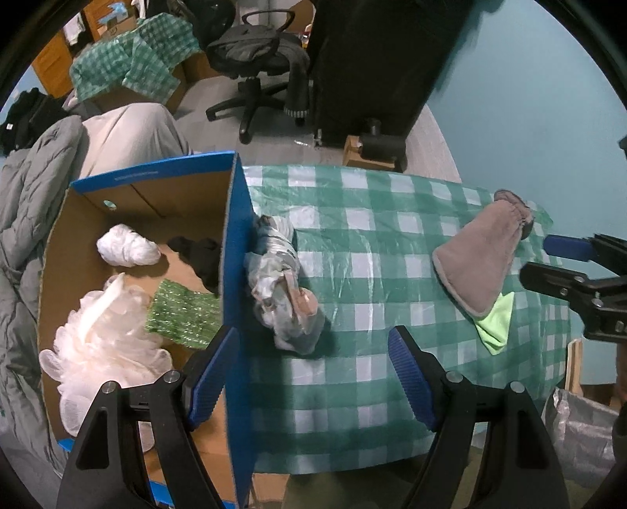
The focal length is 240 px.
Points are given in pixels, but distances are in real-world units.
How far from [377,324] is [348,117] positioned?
1046mm

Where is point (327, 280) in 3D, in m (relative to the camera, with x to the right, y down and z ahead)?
(0.018, 0.019, 0.270)

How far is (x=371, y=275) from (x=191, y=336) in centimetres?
20.5

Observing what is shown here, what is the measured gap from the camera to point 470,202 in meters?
0.32

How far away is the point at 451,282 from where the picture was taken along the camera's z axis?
0.863 feet

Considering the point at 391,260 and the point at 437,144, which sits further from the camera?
the point at 437,144

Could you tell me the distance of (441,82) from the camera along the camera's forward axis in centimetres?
66.2

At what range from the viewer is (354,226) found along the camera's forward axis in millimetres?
291

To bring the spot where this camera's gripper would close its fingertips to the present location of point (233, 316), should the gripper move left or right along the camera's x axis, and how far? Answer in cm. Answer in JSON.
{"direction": "left", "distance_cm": 6.0}

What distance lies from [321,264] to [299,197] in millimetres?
91

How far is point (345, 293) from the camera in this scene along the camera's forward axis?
0.27 m

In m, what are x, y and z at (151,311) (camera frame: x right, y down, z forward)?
(-0.148, 0.044, 0.184)

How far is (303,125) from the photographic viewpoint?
1.23m

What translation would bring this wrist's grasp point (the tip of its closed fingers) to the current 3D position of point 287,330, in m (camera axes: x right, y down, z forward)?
(-0.018, 0.015, 0.046)

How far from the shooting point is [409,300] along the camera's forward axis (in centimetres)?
27.0

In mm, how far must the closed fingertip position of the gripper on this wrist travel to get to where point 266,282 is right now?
48

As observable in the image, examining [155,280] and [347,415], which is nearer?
[347,415]

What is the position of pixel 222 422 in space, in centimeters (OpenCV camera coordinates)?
(-9.9, 17.6, 21.3)

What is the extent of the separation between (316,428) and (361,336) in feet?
0.39

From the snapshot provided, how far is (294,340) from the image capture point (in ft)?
0.70

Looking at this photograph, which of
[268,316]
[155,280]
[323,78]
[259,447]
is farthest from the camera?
[323,78]

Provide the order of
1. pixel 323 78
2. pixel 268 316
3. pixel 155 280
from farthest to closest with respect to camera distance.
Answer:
pixel 323 78 → pixel 155 280 → pixel 268 316

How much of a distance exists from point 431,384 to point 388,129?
4.053 feet

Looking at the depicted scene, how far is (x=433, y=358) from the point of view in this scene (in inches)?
3.24

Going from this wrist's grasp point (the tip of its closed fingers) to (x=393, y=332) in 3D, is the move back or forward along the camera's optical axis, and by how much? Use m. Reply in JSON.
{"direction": "back", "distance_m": 0.020}

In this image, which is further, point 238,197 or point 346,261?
point 346,261

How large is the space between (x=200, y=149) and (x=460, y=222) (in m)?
1.33
